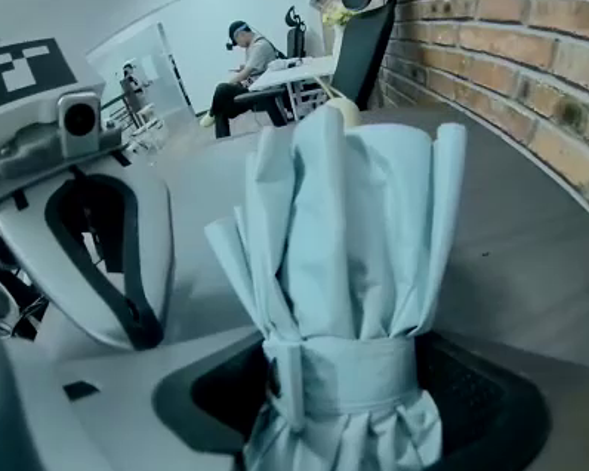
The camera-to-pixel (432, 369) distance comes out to 6.1 cm.
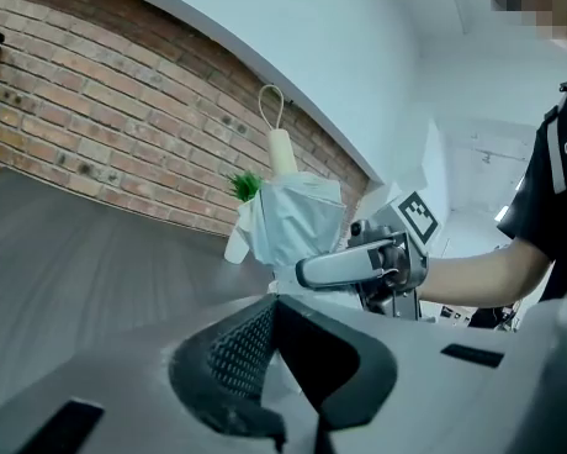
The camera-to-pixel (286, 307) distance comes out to 10.0 cm.
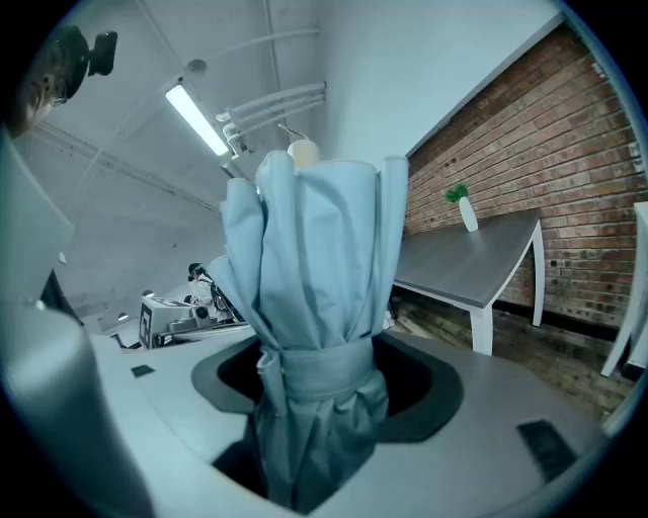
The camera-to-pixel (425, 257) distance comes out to 77.5 cm.
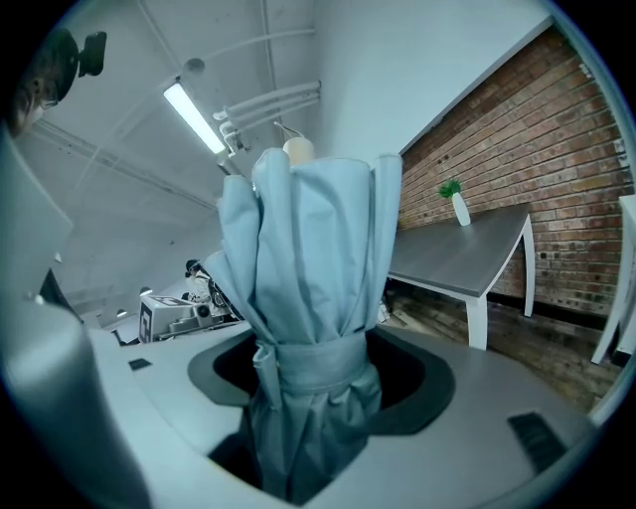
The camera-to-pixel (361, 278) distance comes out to 6.9 cm.
